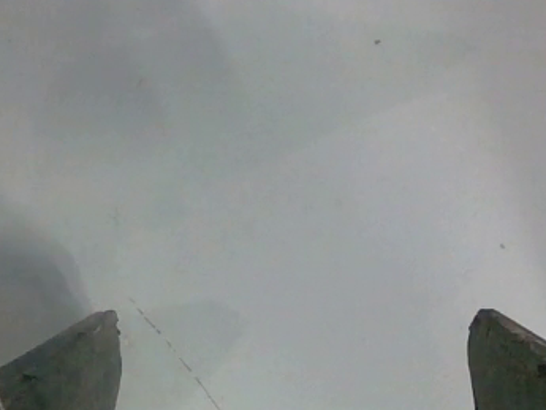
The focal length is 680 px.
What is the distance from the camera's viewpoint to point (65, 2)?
15.3 centimetres

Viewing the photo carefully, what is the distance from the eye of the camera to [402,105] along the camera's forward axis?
8.75 inches

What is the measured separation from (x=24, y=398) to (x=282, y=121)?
0.369ft

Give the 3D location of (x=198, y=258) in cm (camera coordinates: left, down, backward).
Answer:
(1.9, 1.4, -17.3)

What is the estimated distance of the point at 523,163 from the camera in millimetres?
268

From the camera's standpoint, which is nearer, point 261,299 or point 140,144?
point 140,144

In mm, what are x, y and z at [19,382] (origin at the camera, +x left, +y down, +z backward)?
(38, 27, -102)

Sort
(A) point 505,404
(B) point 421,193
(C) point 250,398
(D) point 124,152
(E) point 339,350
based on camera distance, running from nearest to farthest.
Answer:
(A) point 505,404 < (D) point 124,152 < (C) point 250,398 < (E) point 339,350 < (B) point 421,193

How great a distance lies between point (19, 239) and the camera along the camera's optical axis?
0.478 ft

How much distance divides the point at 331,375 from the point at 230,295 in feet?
0.15

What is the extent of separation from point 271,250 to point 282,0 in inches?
2.72

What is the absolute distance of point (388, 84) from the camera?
0.22m

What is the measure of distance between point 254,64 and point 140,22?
0.03m

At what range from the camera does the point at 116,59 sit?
16.0 cm

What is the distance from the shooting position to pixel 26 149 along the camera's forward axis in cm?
14.7

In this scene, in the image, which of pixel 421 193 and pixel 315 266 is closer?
pixel 315 266

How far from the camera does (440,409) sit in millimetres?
236

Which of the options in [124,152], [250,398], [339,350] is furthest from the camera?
[339,350]

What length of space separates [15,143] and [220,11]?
0.209ft

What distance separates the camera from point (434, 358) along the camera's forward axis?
0.23m

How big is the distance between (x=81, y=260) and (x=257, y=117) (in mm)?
61

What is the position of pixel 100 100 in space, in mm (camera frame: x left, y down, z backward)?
(39, -24, -158)

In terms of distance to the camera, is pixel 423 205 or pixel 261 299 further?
pixel 423 205
